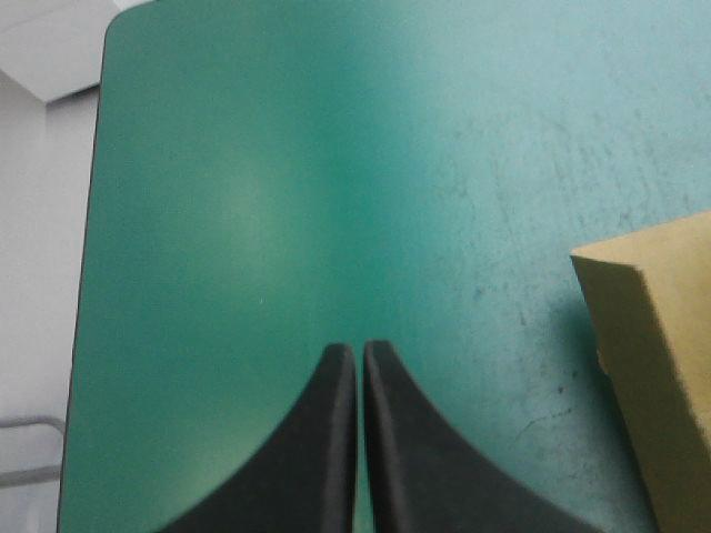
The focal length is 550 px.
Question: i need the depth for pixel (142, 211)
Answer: about 46.3 centimeters

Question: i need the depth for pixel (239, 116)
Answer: about 47.2 centimeters

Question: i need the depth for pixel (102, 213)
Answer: about 47.3 centimeters

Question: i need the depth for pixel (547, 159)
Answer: about 38.9 centimeters

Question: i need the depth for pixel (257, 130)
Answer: about 46.2 centimeters

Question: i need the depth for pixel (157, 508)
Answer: about 37.4 centimeters

